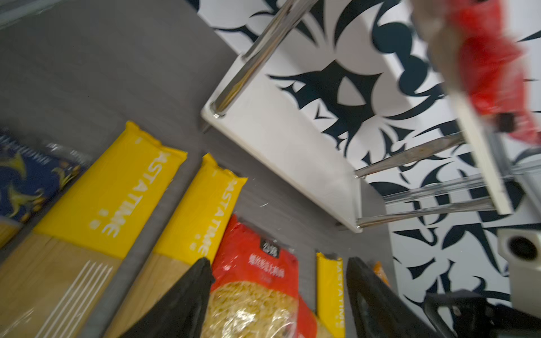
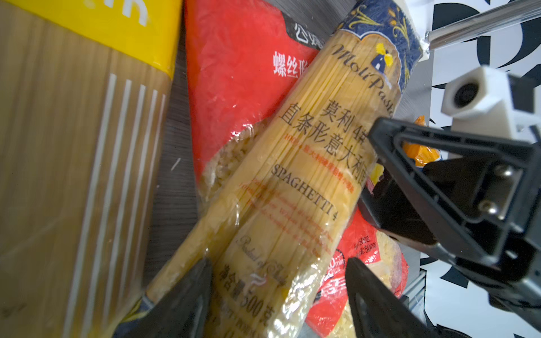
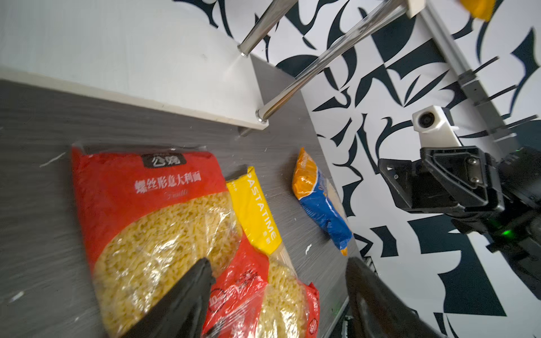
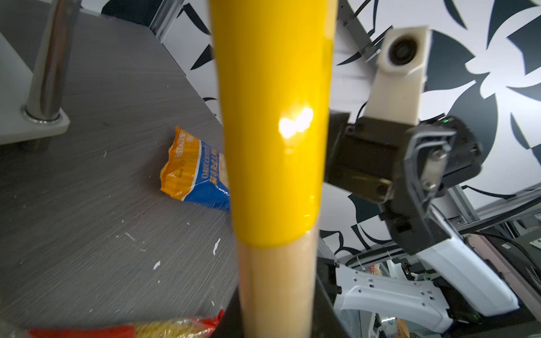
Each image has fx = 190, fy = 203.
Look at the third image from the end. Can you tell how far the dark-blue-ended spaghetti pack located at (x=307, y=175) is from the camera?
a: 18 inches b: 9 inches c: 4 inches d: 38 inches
c
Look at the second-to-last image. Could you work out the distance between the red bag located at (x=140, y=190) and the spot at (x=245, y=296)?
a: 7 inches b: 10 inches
a
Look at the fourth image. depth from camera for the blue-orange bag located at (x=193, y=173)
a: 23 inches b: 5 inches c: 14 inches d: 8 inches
c
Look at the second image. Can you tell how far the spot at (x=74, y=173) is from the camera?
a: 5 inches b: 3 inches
b
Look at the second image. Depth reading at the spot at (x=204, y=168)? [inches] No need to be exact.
4 inches
